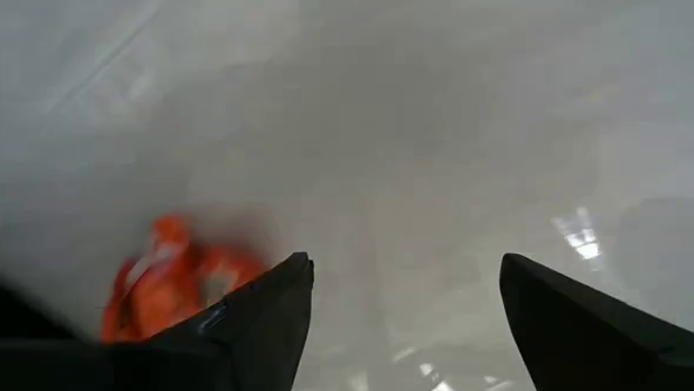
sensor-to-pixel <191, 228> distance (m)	0.16
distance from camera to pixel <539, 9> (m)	0.13
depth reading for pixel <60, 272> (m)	0.17
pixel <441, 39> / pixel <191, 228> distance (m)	0.12
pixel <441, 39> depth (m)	0.13
